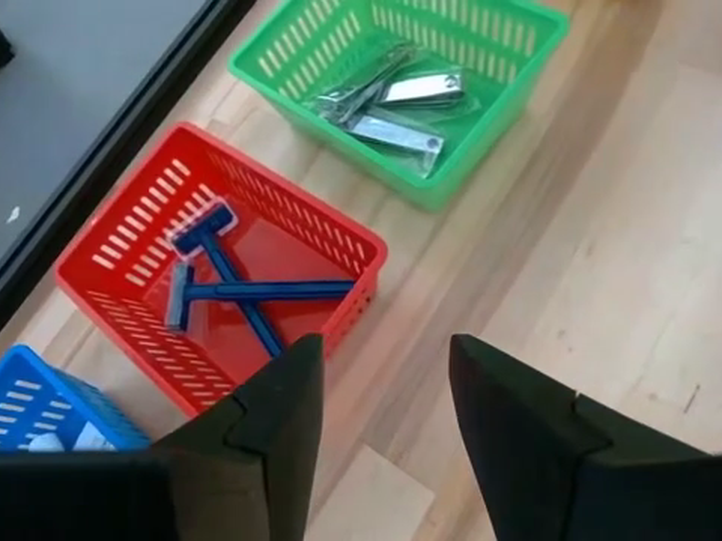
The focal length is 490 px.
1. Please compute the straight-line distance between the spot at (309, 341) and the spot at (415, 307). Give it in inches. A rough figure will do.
About 6 inches.
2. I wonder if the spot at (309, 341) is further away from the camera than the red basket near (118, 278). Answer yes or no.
No.
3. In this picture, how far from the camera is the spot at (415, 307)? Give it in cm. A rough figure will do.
It's 26 centimeters away.
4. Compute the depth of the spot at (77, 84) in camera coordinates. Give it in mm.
Somewhere near 1733 millimeters.
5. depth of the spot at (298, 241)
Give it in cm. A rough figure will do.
The depth is 29 centimeters.
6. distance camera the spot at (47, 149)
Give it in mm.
1651 millimeters, roughly.
